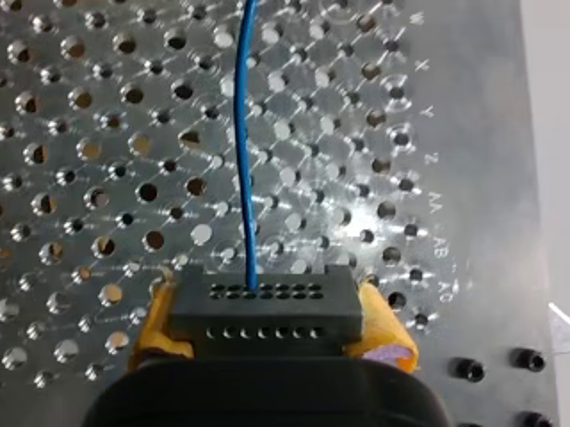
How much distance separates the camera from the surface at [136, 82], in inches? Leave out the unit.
8
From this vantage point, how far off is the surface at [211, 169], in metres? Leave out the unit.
0.22
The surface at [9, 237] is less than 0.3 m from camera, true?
yes
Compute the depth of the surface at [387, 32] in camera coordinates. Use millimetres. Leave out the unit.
234
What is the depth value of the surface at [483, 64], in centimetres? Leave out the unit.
24
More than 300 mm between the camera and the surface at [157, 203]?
no
